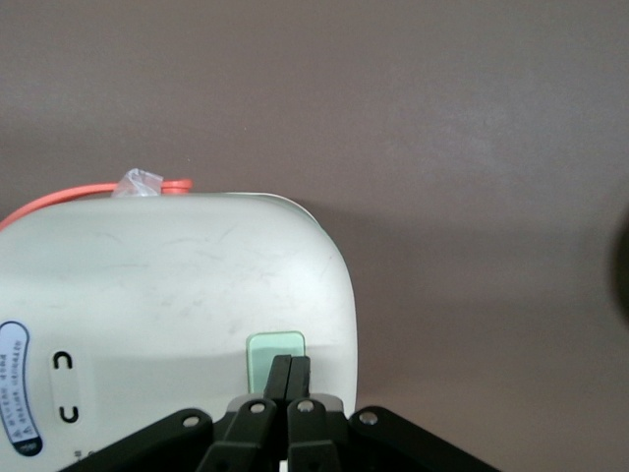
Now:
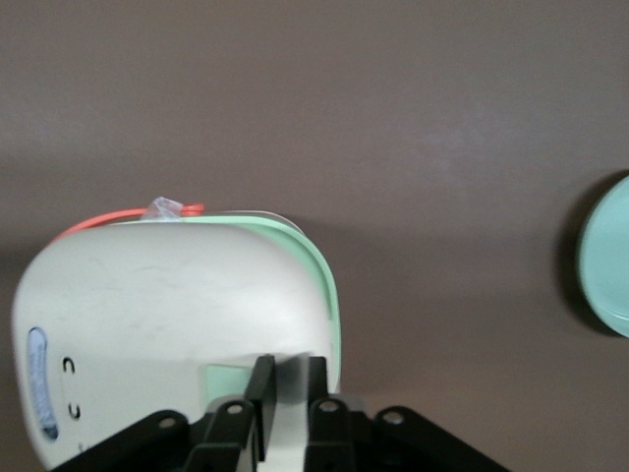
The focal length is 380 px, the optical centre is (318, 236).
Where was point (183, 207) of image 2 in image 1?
[164, 183]
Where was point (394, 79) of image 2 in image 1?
[429, 42]
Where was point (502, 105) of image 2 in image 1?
[557, 75]
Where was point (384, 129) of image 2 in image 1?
[415, 101]
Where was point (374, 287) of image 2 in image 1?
[397, 286]
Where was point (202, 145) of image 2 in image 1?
[203, 115]
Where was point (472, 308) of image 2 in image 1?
[509, 314]
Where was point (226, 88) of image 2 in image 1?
[231, 49]
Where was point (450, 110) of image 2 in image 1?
[494, 80]
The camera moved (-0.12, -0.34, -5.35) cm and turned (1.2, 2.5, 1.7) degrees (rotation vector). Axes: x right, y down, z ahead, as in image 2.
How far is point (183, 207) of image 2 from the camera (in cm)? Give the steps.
Same point in image 1: (164, 183)
Lens distortion: small
Corrected for the turn = (164, 183) rotated by (-1.2, -2.5, -1.7) degrees = (143, 195)
Shift in x = 143 - 183 = -40 px
Pixels from centre = 143 - 318 = -175 px
Depth = (focal length * move right - pixels from centre * move ahead) / shift = (380 * (-0.12) - (-175) * (-5.35)) / (-40) = (-45.6 - 936.25) / (-40) = -981.85 / (-40) = 24.5 cm
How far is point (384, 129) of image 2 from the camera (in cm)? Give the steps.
Same point in image 1: (415, 101)
Lens distortion: small
Corrected for the turn = (415, 101) rotated by (-1.2, -2.5, -1.7) degrees = (393, 109)
Shift in y = 109 - 129 = -20 px
Pixels from centre = 109 - 236 = -127 px
Depth = (focal length * move down - pixels from centre * move ahead) / shift = (380 * (-0.34) - (-127) * (-5.35)) / (-20) = (-129.2 - 679.45) / (-20) = -808.65 / (-20) = 40.4 cm
